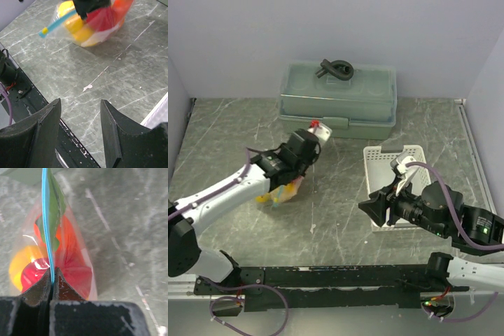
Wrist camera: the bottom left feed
more distant of point (x=103, y=297) / point (x=6, y=182) = point (x=6, y=182)
depth of point (x=7, y=175) (cm) = 26.5
point (x=4, y=200) depth estimate (cm) = 36.9
